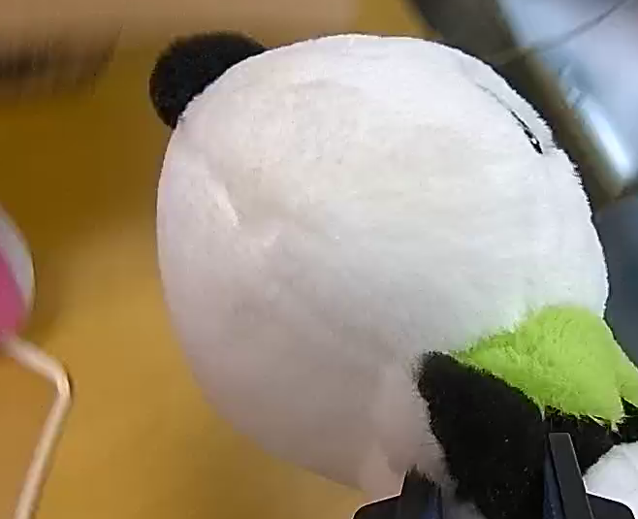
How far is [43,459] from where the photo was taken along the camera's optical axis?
0.31m

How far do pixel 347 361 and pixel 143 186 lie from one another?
34.9 cm

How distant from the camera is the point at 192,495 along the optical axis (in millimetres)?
355

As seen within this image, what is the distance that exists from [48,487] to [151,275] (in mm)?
160

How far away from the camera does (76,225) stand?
0.39m

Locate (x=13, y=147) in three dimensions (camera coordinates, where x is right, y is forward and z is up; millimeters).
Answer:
(-221, 377, 77)

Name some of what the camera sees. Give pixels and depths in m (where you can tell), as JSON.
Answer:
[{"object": "panda plush", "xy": [361, 247]}, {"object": "yellow table", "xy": [138, 501], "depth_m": 0.335}]

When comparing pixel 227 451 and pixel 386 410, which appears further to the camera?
pixel 227 451

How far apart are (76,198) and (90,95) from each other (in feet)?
0.29

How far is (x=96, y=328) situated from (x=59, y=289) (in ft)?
0.12

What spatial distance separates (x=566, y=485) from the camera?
0.09 metres

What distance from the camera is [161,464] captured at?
354mm

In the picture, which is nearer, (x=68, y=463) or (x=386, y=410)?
(x=386, y=410)

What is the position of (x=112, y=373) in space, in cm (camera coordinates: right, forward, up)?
(-13.5, 36.2, -6.9)

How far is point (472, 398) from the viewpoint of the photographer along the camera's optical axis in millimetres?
105

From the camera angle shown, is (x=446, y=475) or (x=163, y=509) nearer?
(x=446, y=475)

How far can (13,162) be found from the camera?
0.37 m

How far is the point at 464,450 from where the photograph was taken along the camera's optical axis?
0.10 meters
